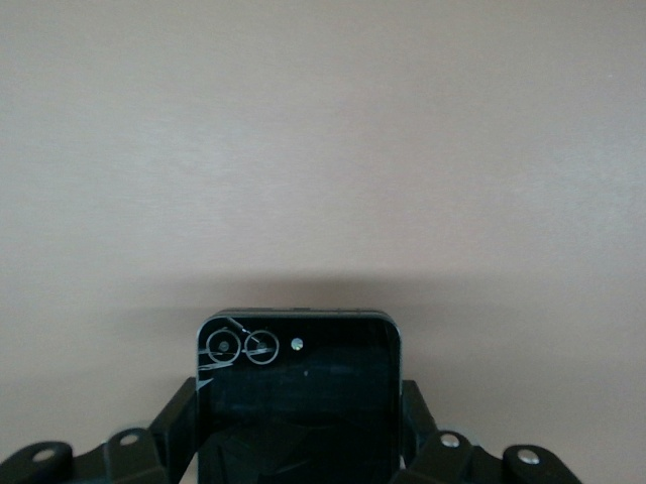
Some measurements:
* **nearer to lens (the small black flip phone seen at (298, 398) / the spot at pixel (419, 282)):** small black flip phone seen at (298, 398)
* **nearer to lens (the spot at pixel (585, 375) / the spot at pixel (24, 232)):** spot at pixel (24, 232)
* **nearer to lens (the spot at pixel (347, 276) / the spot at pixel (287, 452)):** spot at pixel (287, 452)
